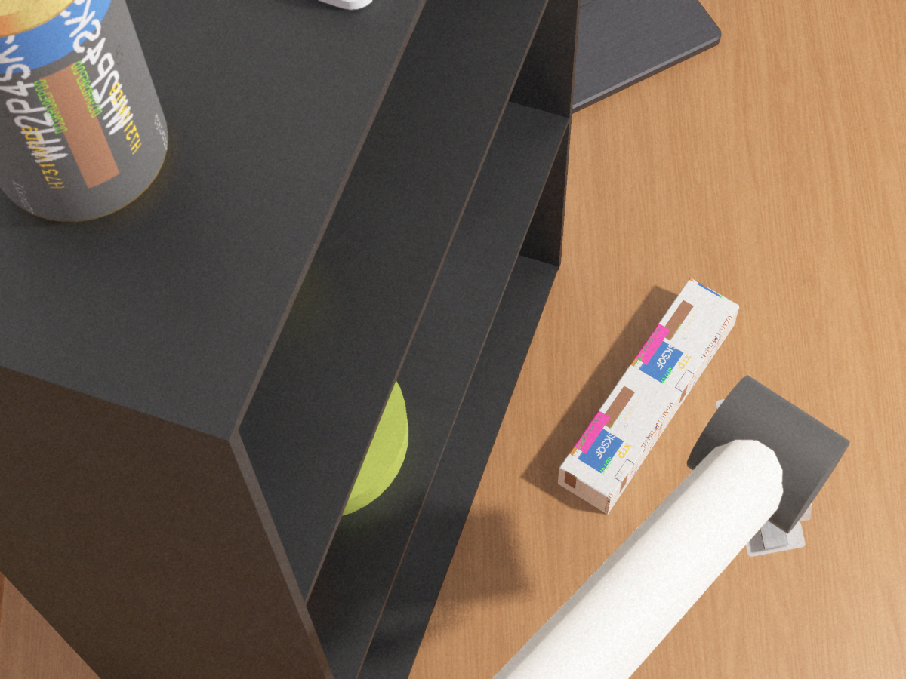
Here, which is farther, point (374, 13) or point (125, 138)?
point (374, 13)

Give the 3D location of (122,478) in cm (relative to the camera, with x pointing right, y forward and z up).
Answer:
(-13.2, 65.5, -5.6)

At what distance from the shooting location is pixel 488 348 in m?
1.310

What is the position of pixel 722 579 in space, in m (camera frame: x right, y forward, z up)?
(0.203, 1.231, -0.180)

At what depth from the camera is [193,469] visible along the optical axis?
1.997ft

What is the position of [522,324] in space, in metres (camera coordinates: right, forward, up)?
(0.056, 1.318, 0.012)

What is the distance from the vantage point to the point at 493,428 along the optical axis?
4.201ft

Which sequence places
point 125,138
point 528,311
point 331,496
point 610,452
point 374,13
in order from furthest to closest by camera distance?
point 528,311
point 610,452
point 331,496
point 374,13
point 125,138

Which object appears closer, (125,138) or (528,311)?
(125,138)

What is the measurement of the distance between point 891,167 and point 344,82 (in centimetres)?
86.1

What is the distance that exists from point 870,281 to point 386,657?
1.630ft

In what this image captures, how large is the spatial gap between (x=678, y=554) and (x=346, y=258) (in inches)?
9.58

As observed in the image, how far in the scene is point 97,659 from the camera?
3.570 ft

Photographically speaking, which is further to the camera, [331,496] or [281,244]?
[331,496]

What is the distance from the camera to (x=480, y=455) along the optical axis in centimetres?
127.1

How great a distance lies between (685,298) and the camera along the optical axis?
1291 mm

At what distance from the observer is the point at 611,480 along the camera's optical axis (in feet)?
4.028

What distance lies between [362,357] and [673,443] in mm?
512

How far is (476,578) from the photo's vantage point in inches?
48.67

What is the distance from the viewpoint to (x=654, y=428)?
1.245 metres

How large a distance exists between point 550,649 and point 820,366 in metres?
0.695

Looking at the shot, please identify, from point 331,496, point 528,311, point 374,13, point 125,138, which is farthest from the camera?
point 528,311

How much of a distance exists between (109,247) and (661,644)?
72.3cm
